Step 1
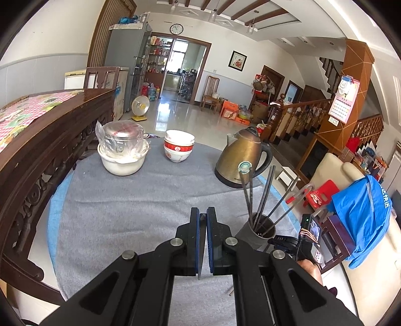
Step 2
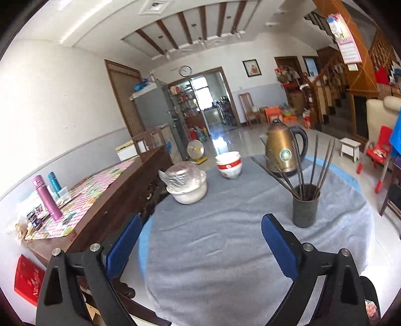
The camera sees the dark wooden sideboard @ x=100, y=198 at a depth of 493 mm.
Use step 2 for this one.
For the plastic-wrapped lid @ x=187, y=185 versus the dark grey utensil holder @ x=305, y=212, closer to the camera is the dark grey utensil holder.
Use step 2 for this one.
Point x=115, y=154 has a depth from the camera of 1937 mm.
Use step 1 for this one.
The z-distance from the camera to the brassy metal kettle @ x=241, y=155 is 530 mm.
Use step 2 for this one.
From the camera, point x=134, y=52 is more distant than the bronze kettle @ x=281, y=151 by 1781 mm.
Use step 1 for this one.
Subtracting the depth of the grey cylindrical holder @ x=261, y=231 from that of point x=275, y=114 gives 2420 mm.
